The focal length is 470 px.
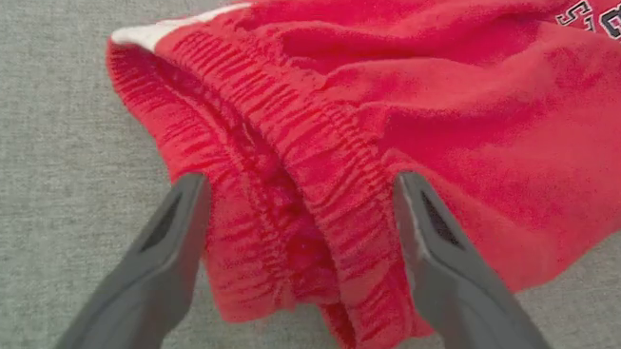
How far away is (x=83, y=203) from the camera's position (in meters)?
0.139

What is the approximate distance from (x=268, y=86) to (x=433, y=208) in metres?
0.054

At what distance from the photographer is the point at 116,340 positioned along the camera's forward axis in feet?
0.221

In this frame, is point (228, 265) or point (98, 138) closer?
point (228, 265)

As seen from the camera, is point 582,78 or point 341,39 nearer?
point 341,39

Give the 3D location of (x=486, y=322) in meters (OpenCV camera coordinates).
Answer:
(0.026, 0.022, 0.070)

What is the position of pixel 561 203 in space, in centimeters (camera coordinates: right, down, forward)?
(8.9, 1.0, 16.4)

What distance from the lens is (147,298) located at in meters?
0.075

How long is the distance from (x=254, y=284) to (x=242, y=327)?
26 millimetres

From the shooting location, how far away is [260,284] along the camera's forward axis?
115 millimetres

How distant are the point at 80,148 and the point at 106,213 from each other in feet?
0.082

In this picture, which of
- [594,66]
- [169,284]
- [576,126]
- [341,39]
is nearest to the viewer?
[169,284]

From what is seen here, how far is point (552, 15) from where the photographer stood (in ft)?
0.742

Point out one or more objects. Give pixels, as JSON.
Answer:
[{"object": "waistband", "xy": [304, 144]}]

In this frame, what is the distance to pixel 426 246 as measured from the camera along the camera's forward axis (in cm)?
8.5

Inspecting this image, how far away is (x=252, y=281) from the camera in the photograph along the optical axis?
0.115 m

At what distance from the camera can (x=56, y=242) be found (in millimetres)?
131

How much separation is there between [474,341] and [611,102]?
0.603 feet
